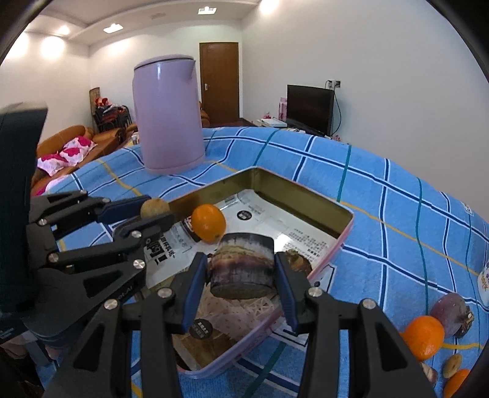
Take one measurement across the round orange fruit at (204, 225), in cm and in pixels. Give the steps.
Real size ≈ 3.5 cm
Opposite edges: (196, 234), (220, 210)
Size in pixels = √((220 - 196)² + (234 - 210)²) = 34 px
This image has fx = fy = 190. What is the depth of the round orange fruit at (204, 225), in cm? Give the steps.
Depth = focal length × real size / size in pixels = 190 × 3.5 / 34 = 19.6 cm
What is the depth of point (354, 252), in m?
0.181
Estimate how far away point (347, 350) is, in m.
0.099
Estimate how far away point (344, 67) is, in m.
1.102
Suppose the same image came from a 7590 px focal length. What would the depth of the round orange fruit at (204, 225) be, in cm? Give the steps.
Depth = focal length × real size / size in pixels = 7590 × 3.5 / 34 = 781.3 cm
